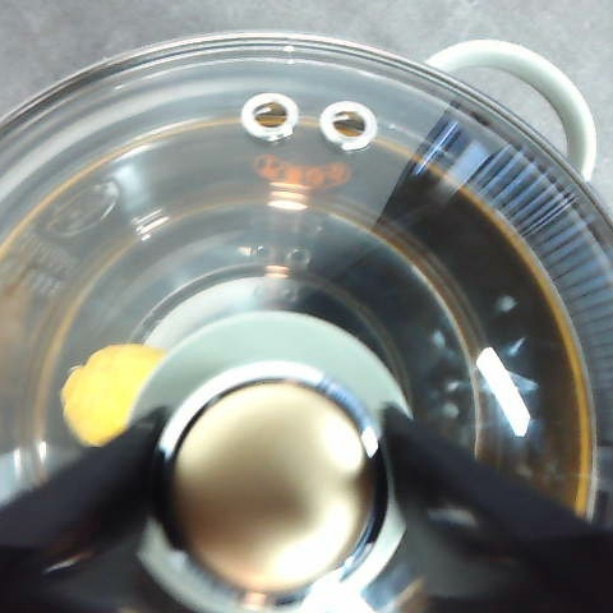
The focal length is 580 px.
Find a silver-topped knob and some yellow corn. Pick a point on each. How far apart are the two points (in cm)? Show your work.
Silver-topped knob: at (272, 388), depth ≈ 10.7 cm
Yellow corn: at (105, 391), depth ≈ 20.6 cm
Offset in the image plane ≈ 6.1 cm
Depth offset = 20.6 − 10.7 = 9.9 cm
Total distance = √(offset in the image plane² + depth offset²) = √(6.1² + 9.9²) = 11.6 cm
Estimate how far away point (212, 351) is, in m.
0.13
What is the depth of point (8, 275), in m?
0.19
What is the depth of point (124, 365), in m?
0.21
